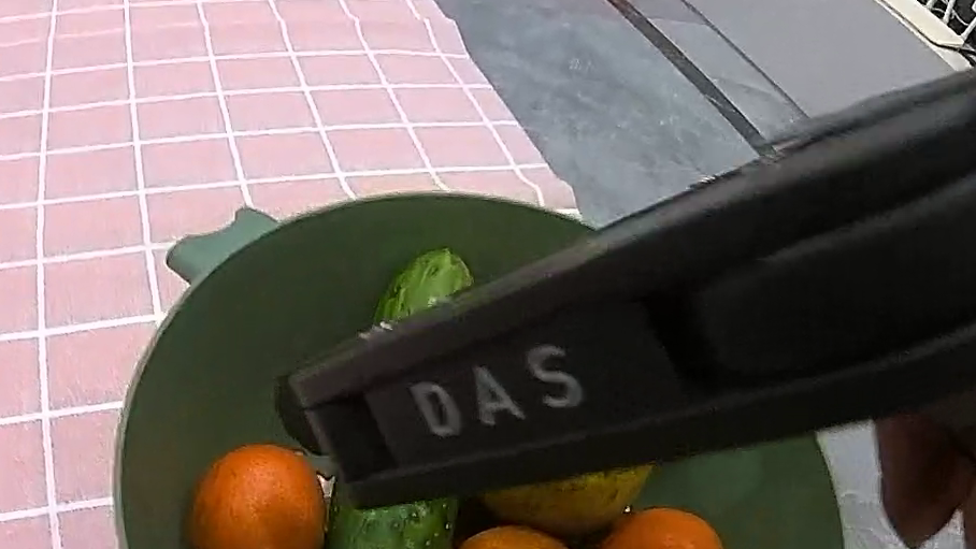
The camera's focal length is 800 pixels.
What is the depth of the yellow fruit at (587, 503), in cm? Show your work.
Physical size ≈ 4.2 cm
Edge pixels: (501, 519), (637, 495)
Size in pixels = √((637 - 501)² + (519 - 495)²) = 138 px
Depth = focal length × physical size / size in pixels = 800 × 4.2 / 138 = 24.3 cm
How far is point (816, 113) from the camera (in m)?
1.342
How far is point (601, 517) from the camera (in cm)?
22.8
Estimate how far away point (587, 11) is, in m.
1.446
